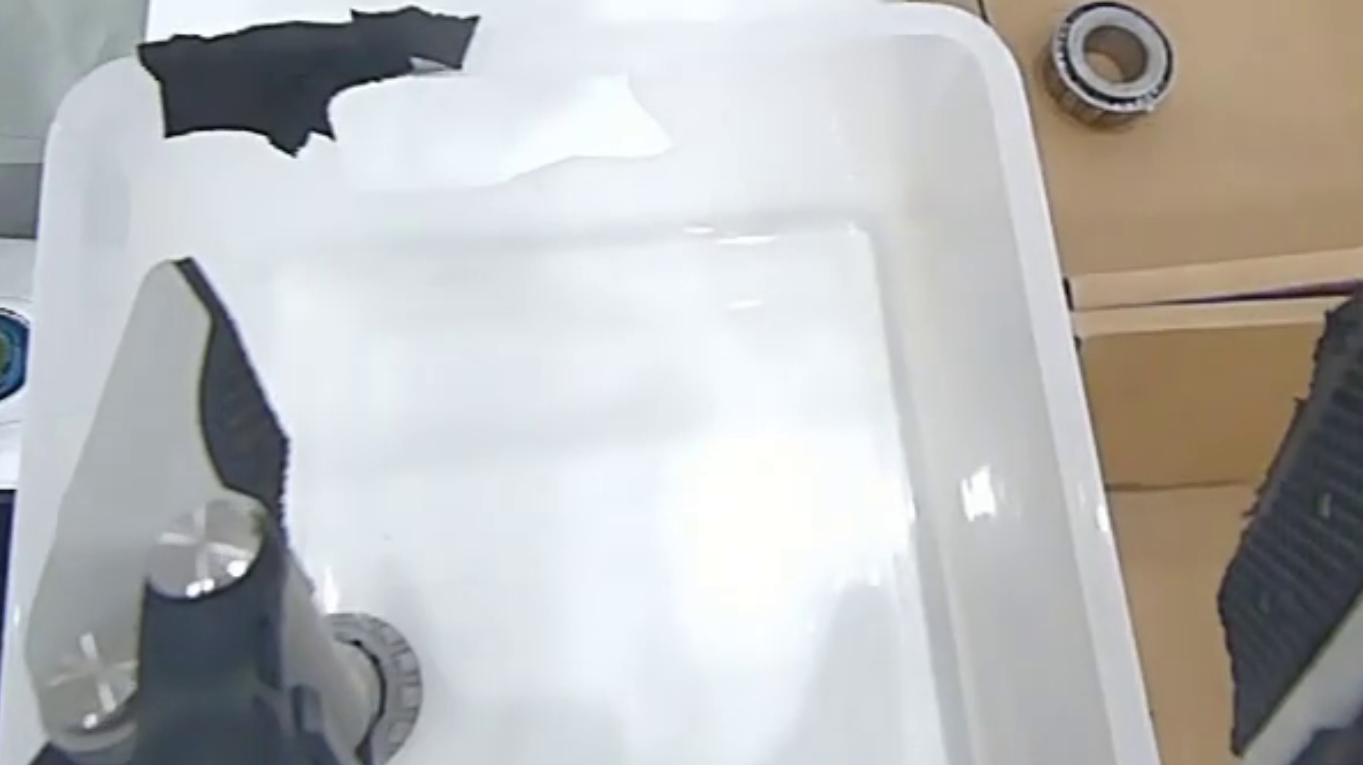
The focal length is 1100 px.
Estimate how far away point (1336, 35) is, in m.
0.351
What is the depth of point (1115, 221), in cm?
32.2
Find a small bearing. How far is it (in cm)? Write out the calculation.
Pixel: (1111, 65)
Edge pixels: (1049, 63), (1173, 63)
Apparent size = 1173 - 1049 = 124 px
True size ≈ 3.8 cm
Depth = focal length * true size / apparent size = 1100 * 3.8 / 124 = 33.7 cm
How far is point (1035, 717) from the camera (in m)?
0.246
